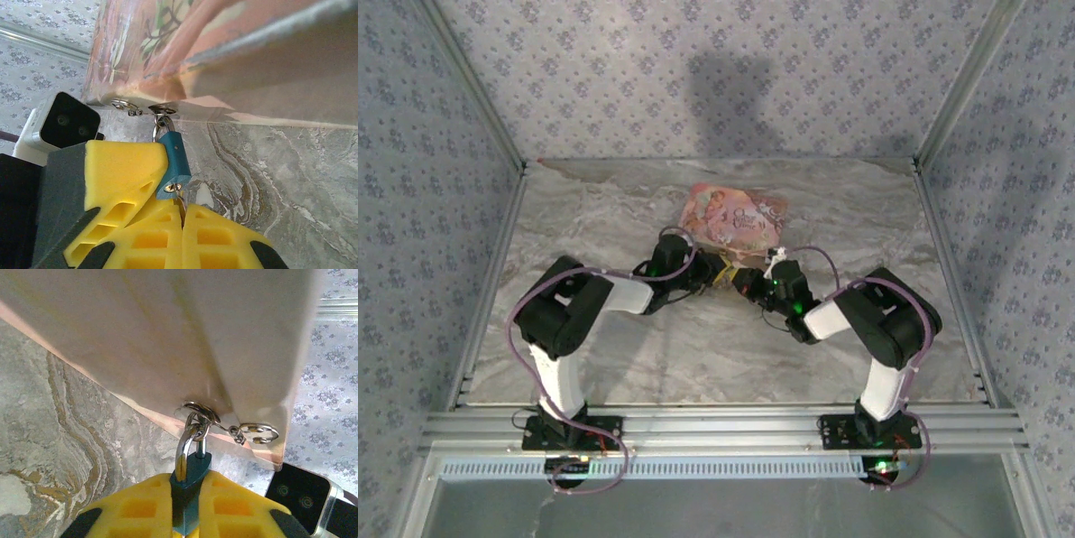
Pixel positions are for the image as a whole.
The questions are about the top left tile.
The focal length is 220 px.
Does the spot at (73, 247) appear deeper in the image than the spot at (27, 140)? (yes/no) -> No
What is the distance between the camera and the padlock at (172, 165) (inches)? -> 3.7 inches
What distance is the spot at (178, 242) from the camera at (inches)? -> 2.5 inches
